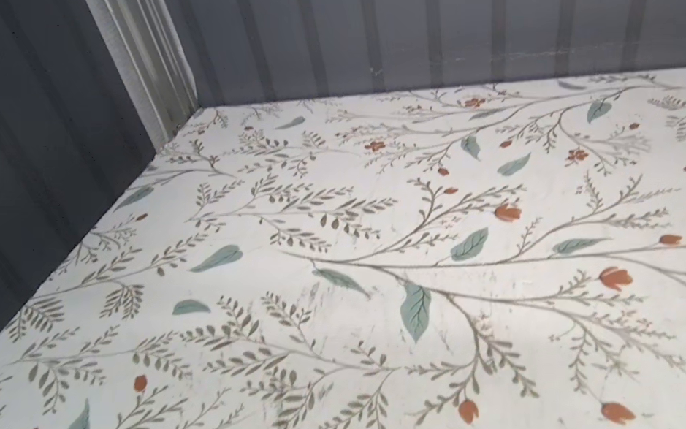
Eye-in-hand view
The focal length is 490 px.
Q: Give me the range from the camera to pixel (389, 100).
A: 0.440 metres
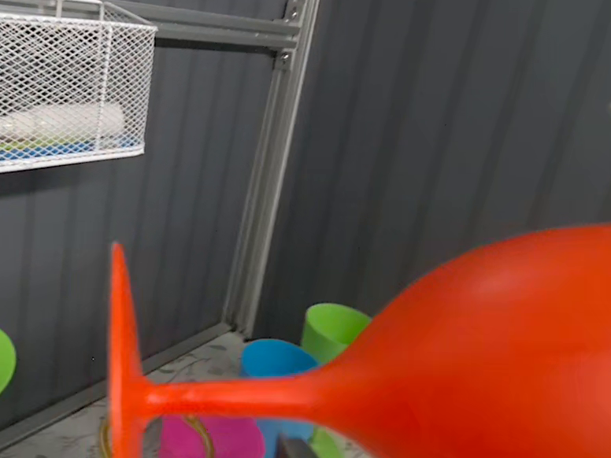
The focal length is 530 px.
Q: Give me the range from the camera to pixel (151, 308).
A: 0.763 metres
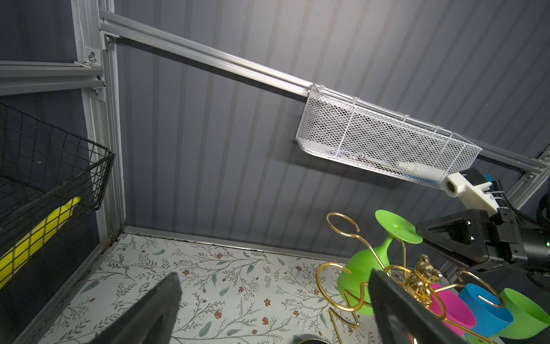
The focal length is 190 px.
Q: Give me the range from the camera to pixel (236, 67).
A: 0.402 metres
